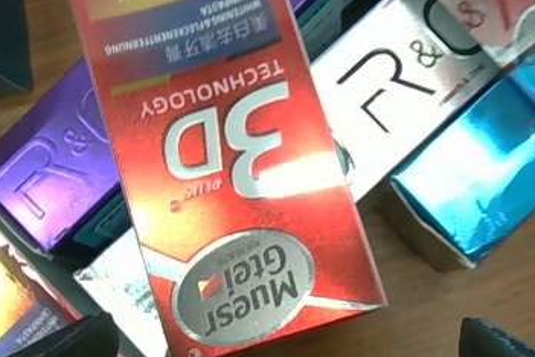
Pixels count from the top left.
To bring the tool in line with the toothpastes at (233, 162), nudge it left.
Moving straight along its axis, the tool tip reaches the level of the toothpastes at (233, 162) after 0.036 m.
